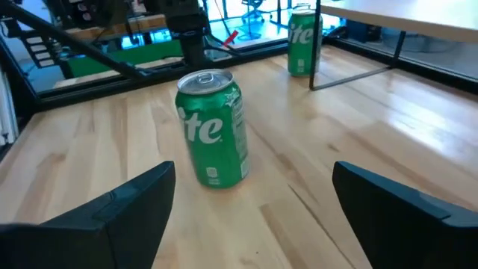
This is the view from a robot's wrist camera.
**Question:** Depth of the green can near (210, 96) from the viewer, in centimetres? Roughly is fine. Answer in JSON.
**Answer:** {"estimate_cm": 21}

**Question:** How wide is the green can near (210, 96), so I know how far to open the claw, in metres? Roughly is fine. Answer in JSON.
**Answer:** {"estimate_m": 0.06}

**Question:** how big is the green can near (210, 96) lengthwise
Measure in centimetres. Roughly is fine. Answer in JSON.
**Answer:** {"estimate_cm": 13}

